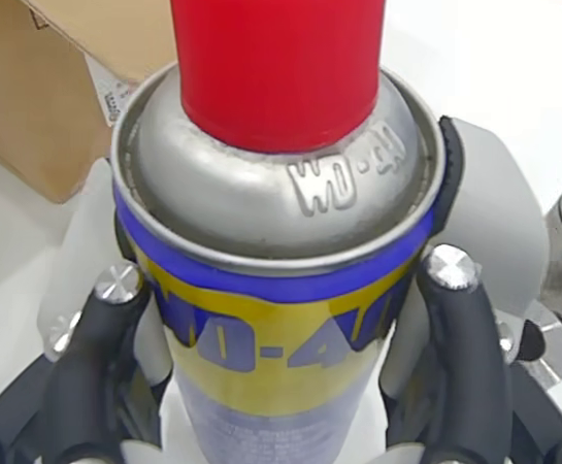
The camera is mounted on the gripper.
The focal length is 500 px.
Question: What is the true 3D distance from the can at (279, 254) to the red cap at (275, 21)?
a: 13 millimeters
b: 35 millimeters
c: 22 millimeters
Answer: b

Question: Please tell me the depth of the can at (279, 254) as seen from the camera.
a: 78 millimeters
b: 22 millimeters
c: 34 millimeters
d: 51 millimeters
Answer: a

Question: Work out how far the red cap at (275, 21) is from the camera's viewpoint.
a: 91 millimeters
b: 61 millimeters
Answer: b

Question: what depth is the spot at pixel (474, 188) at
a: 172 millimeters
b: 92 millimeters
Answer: b

